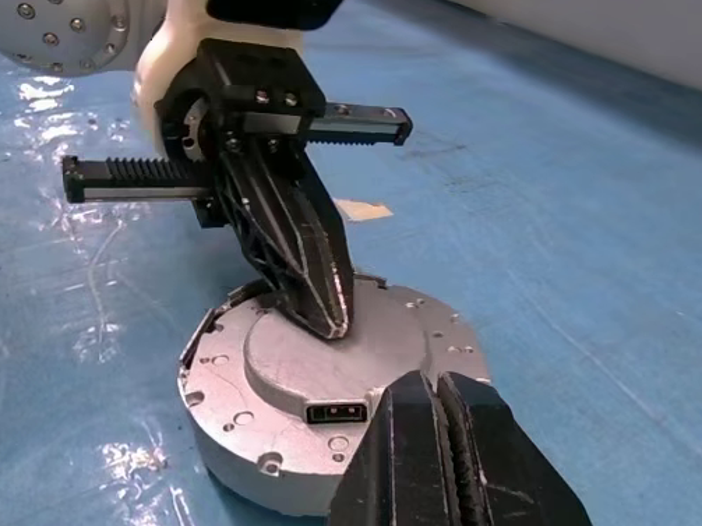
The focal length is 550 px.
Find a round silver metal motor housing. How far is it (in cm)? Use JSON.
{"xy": [281, 401], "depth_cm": 15.6}
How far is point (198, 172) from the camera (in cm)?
19.0
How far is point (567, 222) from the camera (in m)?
0.321
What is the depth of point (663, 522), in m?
0.184
